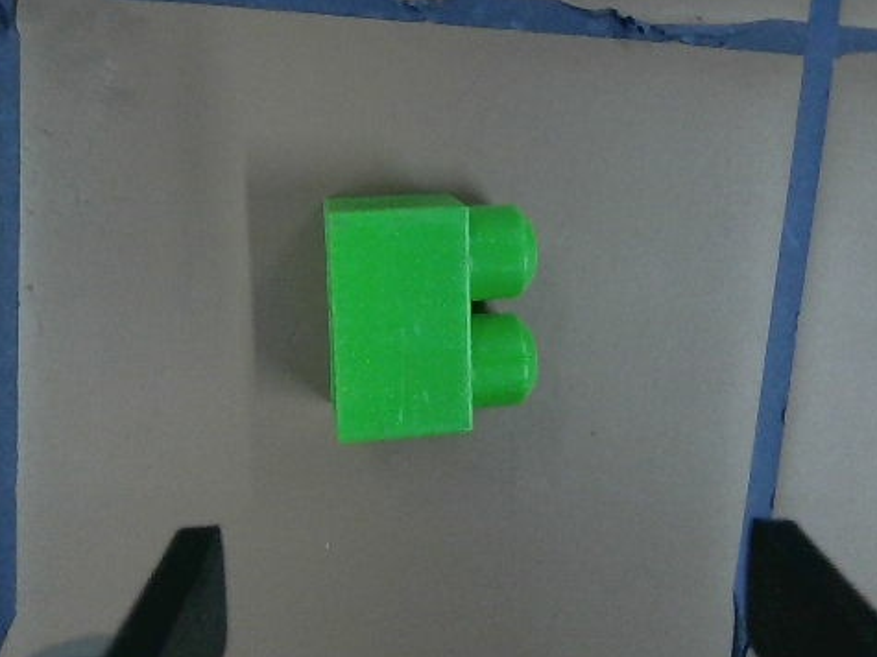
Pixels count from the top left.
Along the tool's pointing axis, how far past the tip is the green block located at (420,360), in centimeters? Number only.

6.9

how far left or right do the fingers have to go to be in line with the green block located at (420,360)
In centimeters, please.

left 1.2

